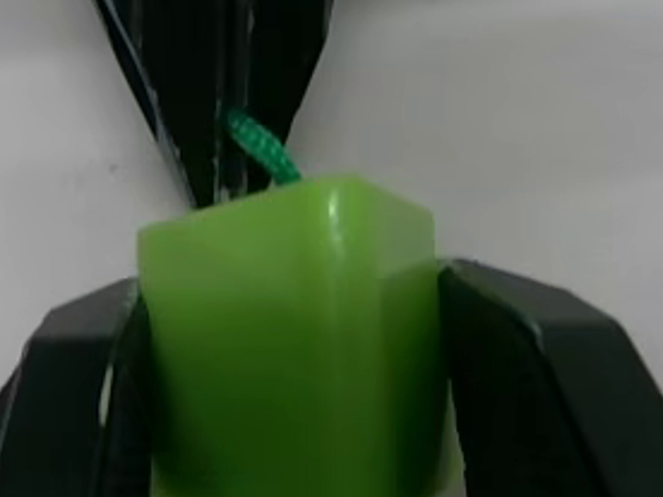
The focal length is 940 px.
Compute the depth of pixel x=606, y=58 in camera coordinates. 4.7 inches
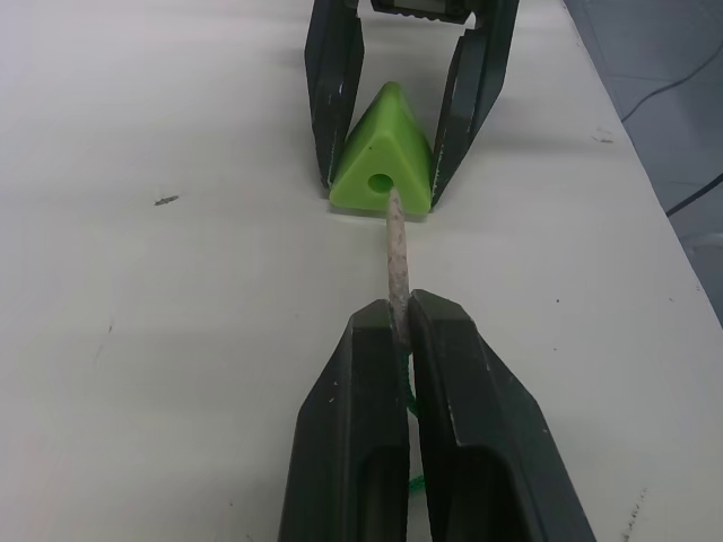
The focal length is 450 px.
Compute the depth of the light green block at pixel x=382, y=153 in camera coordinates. 5.0 inches
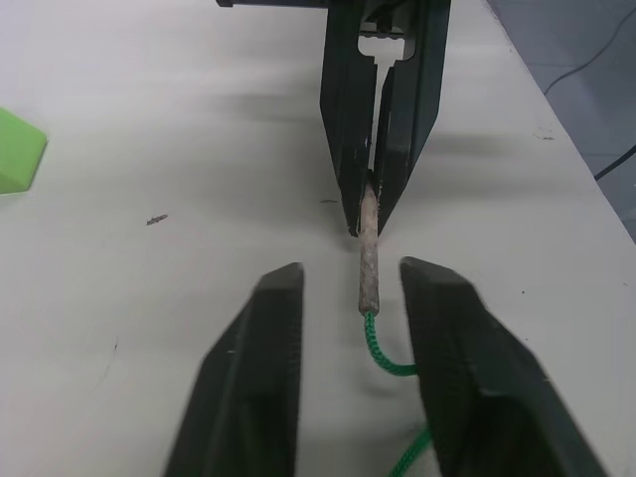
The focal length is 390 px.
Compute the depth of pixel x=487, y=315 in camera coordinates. 2.8 inches
